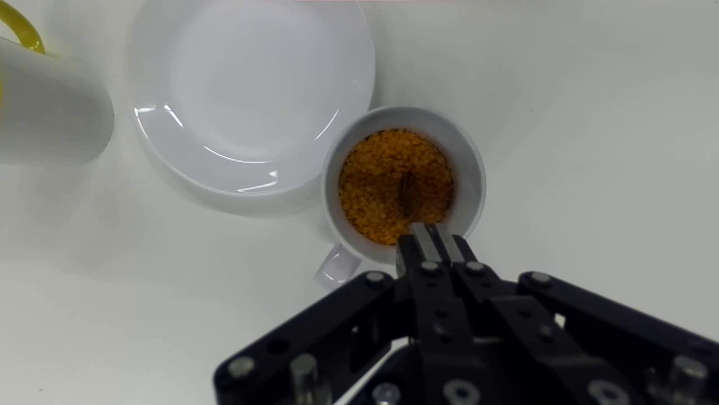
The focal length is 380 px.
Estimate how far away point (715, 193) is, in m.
0.294
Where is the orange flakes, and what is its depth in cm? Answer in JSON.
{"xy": [382, 163], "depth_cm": 20.9}
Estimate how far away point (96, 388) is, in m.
0.317
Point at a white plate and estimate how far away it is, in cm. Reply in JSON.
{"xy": [252, 84], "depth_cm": 30.2}
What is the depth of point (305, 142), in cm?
30.1
